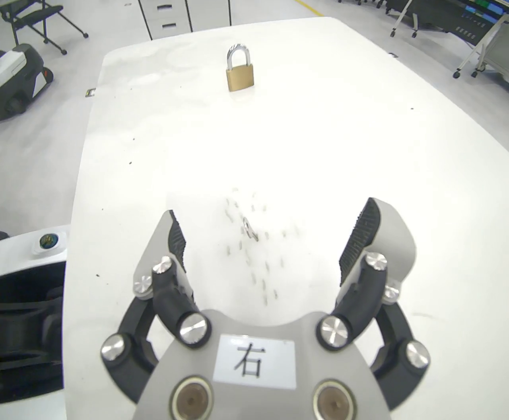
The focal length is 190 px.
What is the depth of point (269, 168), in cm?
23.5
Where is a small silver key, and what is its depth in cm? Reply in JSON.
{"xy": [250, 229], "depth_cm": 19.3}
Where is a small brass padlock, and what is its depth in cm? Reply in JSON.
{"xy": [239, 74], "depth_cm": 30.7}
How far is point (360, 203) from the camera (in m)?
0.209
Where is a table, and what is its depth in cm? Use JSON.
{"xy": [358, 119], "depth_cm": 28.1}
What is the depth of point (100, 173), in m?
0.241
